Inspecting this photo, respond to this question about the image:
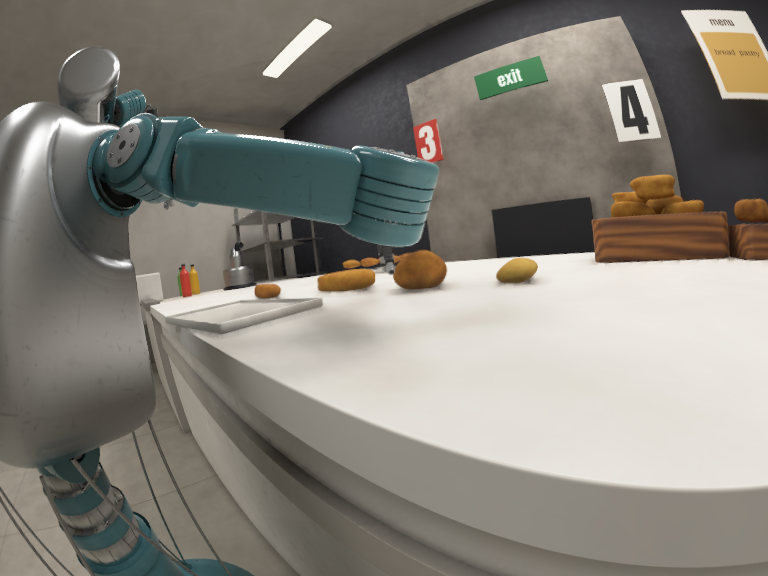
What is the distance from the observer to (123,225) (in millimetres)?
287

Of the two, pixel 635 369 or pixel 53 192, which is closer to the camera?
pixel 635 369

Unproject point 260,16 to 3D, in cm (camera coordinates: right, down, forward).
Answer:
(-128.6, -282.8, 207.4)

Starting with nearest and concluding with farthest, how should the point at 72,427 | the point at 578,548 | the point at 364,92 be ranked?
1. the point at 578,548
2. the point at 72,427
3. the point at 364,92

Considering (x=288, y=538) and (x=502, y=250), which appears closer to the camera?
(x=288, y=538)

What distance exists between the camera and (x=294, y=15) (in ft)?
7.20

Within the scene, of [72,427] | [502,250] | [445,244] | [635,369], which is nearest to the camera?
[635,369]

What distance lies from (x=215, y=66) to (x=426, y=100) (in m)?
2.72

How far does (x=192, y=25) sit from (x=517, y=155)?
137.29 inches

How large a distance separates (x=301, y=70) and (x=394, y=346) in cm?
442.7

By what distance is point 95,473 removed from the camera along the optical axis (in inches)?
9.66

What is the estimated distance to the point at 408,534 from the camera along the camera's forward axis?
0.23 meters

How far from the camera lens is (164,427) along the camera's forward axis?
63.64 inches

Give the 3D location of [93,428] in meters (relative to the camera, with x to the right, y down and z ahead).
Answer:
(-0.313, 0.151, 0.193)

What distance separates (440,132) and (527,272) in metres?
2.44

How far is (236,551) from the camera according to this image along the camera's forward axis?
721 mm

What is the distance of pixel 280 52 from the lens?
9.195ft

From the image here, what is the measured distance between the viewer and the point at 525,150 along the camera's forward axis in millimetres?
2064

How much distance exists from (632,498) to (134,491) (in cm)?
186.9

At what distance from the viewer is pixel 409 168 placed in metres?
0.25

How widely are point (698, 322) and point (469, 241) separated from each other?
2469 mm

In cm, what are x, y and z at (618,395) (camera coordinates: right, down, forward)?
(12.6, 5.8, 12.2)

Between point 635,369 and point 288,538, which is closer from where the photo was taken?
point 635,369
